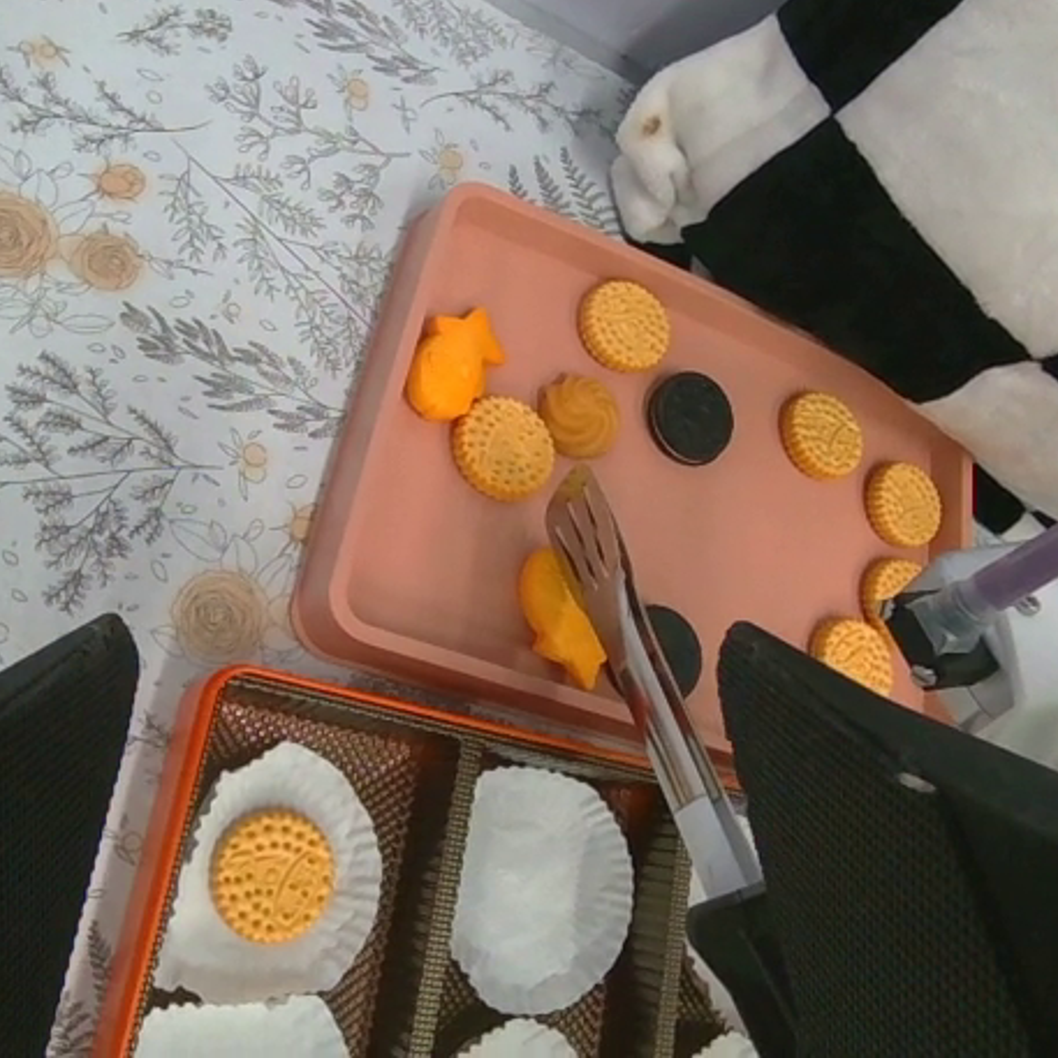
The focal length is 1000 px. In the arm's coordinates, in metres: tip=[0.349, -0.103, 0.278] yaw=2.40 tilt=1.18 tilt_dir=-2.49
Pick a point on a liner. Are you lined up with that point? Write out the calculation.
Liner: pixel (225, 966)
Going straight down, the gripper lands at: (188, 723)
Offset right in the picture ≈ 0.025 m
Offset up in the picture ≈ -0.085 m
Picture right, in the arm's axes = (cos(yaw), sin(yaw)) = (cos(2.40), sin(2.40)) = (-0.737, 0.675)
Picture up, in the arm's axes = (-sin(yaw), cos(yaw)) = (-0.675, -0.737)
Move = offset right × picture right + offset up × picture up = 0.025 × (-0.737, 0.675) + (-0.085) × (-0.675, -0.737) = (0.039, 0.080) m
New position = tip + move = (0.349, -0.103) + (0.039, 0.080) = (0.388, -0.023) m
Distance to move = √(0.039² + 0.080²) = 0.089 m
Lined up (within 0.02 m)? 0.089 ≥ 0.02, so no
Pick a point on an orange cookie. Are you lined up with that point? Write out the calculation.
Orange cookie: pixel (272, 871)
Going straight down, the gripper lands at: (188, 723)
Offset right in the picture ≈ 0.041 m
Offset up in the picture ≈ -0.052 m
Picture right, in the arm's axes = (cos(yaw), sin(yaw)) = (cos(2.40), sin(2.40)) = (-0.737, 0.675)
Picture up, in the arm's axes = (-sin(yaw), cos(yaw)) = (-0.675, -0.737)
Move = offset right × picture right + offset up × picture up = 0.041 × (-0.737, 0.675) + (-0.052) × (-0.675, -0.737) = (0.005, 0.066) m
New position = tip + move = (0.349, -0.103) + (0.005, 0.066) = (0.354, -0.037) m
Distance to move = √(0.005² + 0.066²) = 0.066 m
Lined up (within 0.02 m)? 0.066 ≥ 0.02, so no
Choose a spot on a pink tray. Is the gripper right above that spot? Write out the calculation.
Pink tray: pixel (748, 538)
Going straight down, the gripper lands at: (188, 723)
Offset right in the picture ≈ 0.277 m
Offset up in the picture ≈ 0.100 m
Picture right, in the arm's axes = (cos(yaw), sin(yaw)) = (cos(2.40), sin(2.40)) = (-0.737, 0.675)
Picture up, in the arm's axes = (-sin(yaw), cos(yaw)) = (-0.675, -0.737)
Move = offset right × picture right + offset up × picture up = 0.277 × (-0.737, 0.675) + 0.100 × (-0.675, -0.737) = (-0.272, 0.113) m
New position = tip + move = (0.349, -0.103) + (-0.272, 0.113) = (0.077, 0.010) m
Distance to move = √((-0.272)² + 0.113²) = 0.295 m
Lined up (within 0.02 m)? 0.295 ≥ 0.02, so no
